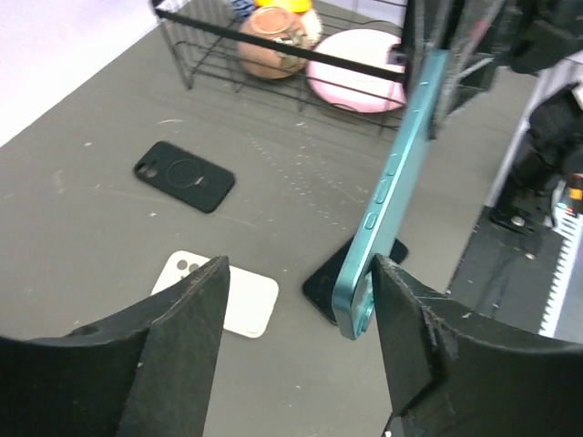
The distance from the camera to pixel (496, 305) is 45 cm.
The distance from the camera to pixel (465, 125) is 59 cm.
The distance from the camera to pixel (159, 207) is 52 cm.
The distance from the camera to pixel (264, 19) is 58 cm.
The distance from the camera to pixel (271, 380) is 41 cm.
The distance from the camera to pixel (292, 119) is 60 cm.
